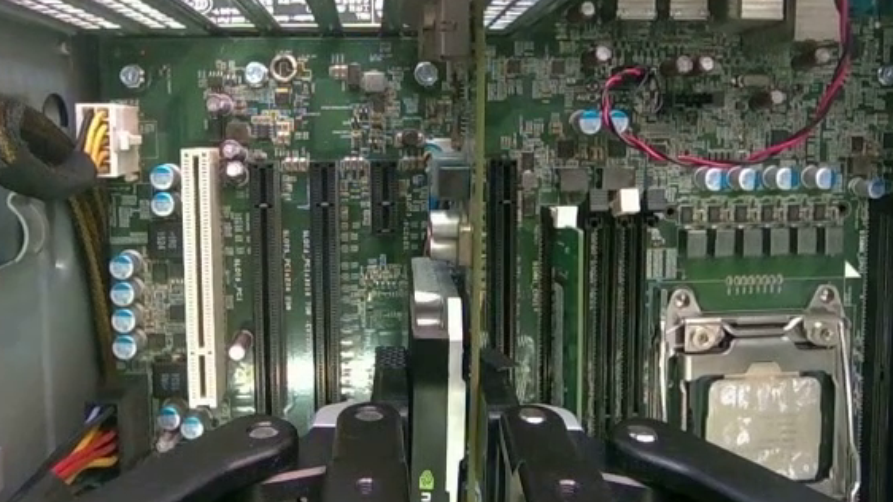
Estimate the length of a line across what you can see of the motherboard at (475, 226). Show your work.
Actual size ≈ 27.4 cm
Edge pixels: (111, 198), (868, 257)
Apparent size = √((868 − 111)² + (257 − 198)²) = 759 px
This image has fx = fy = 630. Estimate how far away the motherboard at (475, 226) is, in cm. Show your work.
Depth = focal length × actual size / apparent size = 630 × 27.4 / 759 = 22.7 cm
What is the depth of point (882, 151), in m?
0.228
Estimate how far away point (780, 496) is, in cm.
8.2
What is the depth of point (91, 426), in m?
0.190
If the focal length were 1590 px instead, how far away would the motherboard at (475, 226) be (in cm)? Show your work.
Depth = focal length × actual size / apparent size = 1590 × 27.4 / 759 = 57.4 cm
